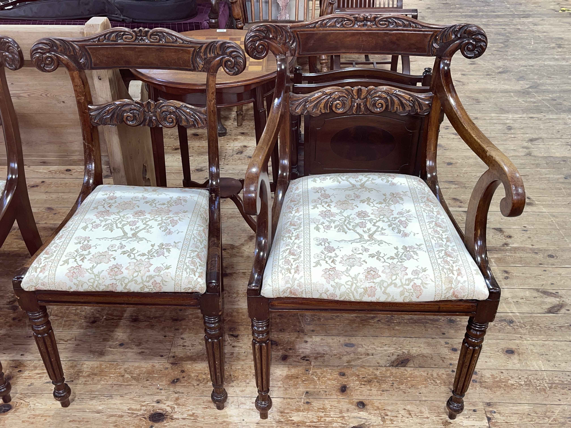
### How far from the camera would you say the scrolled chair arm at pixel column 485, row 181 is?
about 1.55 m

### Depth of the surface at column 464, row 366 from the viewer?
about 1.65 m

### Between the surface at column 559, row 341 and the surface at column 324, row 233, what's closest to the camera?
the surface at column 324, row 233

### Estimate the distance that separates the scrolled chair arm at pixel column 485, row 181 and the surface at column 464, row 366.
about 0.40 m

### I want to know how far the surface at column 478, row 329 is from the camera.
about 1.58 m

